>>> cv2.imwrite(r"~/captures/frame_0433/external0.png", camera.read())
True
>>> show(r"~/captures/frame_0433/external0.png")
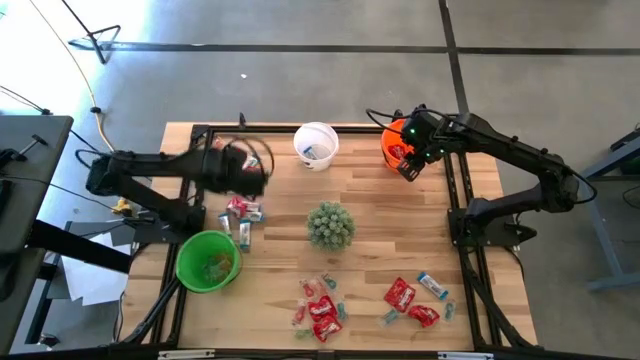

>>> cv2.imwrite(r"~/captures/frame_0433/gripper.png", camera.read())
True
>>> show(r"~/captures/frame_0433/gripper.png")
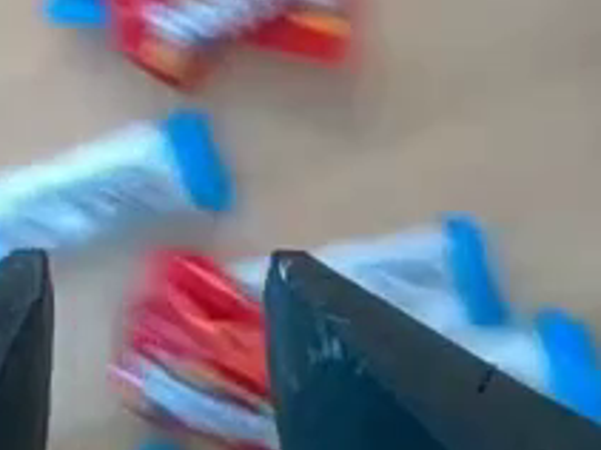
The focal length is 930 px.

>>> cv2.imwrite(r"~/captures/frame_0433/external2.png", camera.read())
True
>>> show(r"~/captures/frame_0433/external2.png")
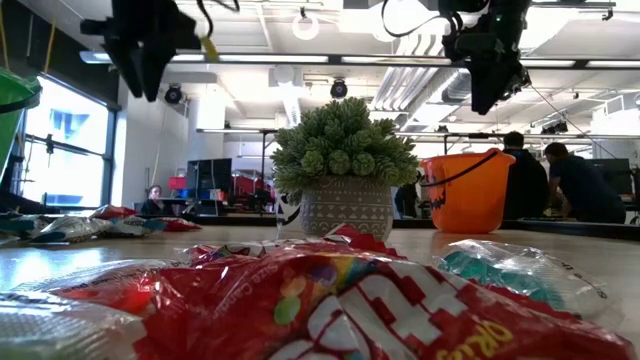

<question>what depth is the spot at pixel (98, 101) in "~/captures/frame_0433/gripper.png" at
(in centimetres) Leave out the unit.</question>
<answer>30.8</answer>
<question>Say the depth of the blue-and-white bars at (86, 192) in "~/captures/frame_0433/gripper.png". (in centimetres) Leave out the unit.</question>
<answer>29.7</answer>
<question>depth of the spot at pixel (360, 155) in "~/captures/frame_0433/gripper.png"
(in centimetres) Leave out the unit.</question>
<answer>30.3</answer>
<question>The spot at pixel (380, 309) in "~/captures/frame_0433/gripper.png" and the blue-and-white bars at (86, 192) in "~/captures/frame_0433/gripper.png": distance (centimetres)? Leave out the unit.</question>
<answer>21.9</answer>
